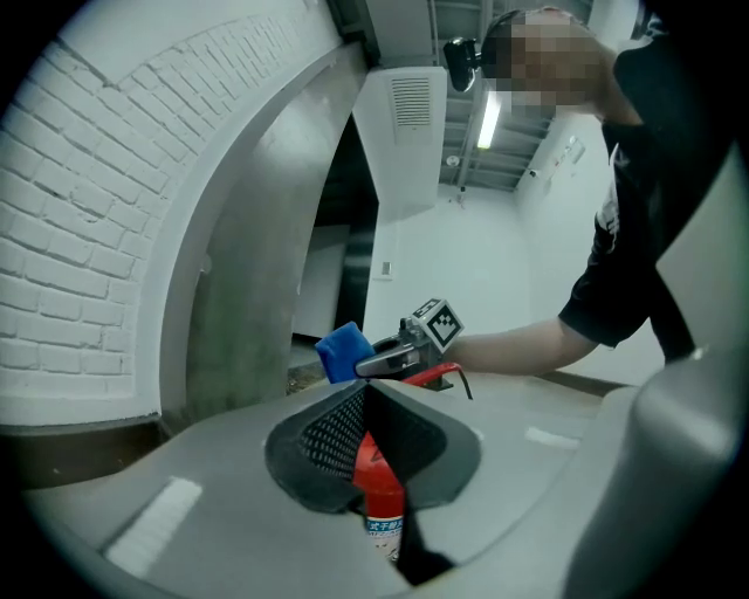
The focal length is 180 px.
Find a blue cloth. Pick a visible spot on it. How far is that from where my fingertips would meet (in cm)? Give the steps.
Where the fingertips would meet: at (382, 377), depth: about 11.0 cm
Blue cloth: at (344, 346), depth: about 27.8 cm
Ahead = object depth - fingertip depth = 27.8 - 11.0 = 16.8 cm
Right of the fingertips: about -4.9 cm
Down from the fingertips: about 2.9 cm
Total distance = sqrt(ahead^2 + right^2 + down^2) = sqrt(16.8^2 + (-4.9)^2 + 2.9^2) = 17.7 cm
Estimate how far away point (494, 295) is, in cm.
227.3
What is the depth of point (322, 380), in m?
1.359
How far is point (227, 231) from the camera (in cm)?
34.3
